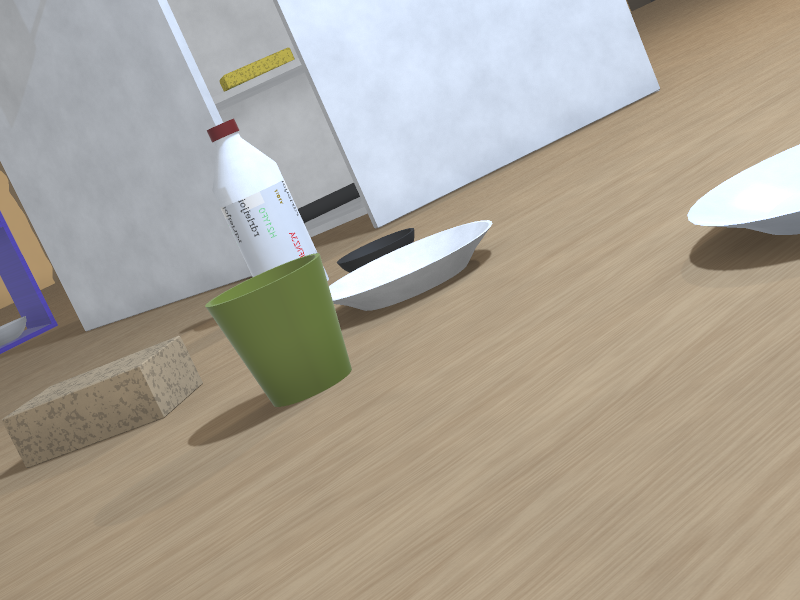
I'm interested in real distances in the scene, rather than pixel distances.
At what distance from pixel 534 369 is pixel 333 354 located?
18.6cm

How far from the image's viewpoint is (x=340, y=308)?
98.8cm

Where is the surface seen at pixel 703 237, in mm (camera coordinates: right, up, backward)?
(177, 36, -681)

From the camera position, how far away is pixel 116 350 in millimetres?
1386

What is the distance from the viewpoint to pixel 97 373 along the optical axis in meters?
0.907

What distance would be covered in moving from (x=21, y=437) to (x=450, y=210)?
1.889ft

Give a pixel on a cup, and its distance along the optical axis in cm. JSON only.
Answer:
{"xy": [285, 330], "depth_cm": 70.4}

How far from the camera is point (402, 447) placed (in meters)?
0.541

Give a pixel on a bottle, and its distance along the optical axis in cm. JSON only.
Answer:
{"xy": [256, 203], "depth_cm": 114.2}

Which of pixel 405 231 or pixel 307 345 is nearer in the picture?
pixel 307 345

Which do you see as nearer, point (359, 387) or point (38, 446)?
point (359, 387)

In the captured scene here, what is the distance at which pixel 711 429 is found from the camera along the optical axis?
0.408 metres

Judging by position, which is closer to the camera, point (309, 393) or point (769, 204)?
point (769, 204)

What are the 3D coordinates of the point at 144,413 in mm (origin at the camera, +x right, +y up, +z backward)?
(-188, -83, -859)

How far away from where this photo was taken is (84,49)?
152.1 centimetres

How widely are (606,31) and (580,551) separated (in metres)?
1.267

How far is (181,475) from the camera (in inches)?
26.37

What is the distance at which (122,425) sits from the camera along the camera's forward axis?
86.6 centimetres

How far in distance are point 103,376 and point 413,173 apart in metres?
0.645
